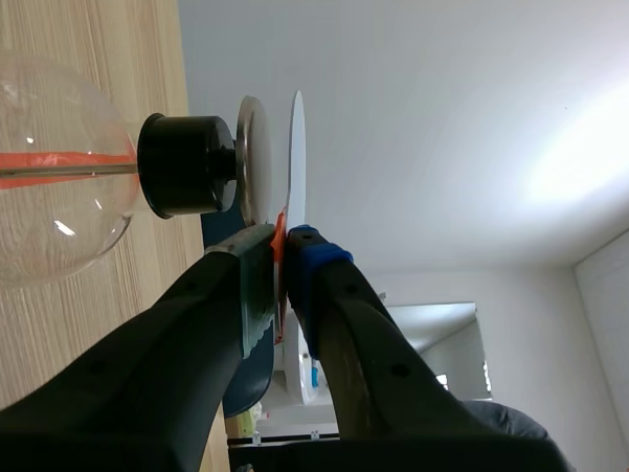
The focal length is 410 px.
Q: point column 554, row 307 vs point column 425, row 238, which is further away
A: point column 554, row 307
Q: What's the length of the vector from point column 323, row 142 to point column 552, row 122 (centimeters)?
A: 82
Q: point column 330, row 271 further than 7 cm from cam
Write 1 for yes and 0 for no.
A: 1
Q: Camera-to-point column 552, row 122 range (centimeters)?
A: 143
Q: How much distance separates the camera from point column 416, row 324 (centimeters)?
A: 310
Q: Point column 375, row 86 — depth (centimeters)?
A: 125
Q: For this image, determine the depth of point column 323, row 142. Give it in centimeters.
A: 152
Q: How far is point column 330, row 271 away from point column 554, row 307 (centimeters)?
A: 319
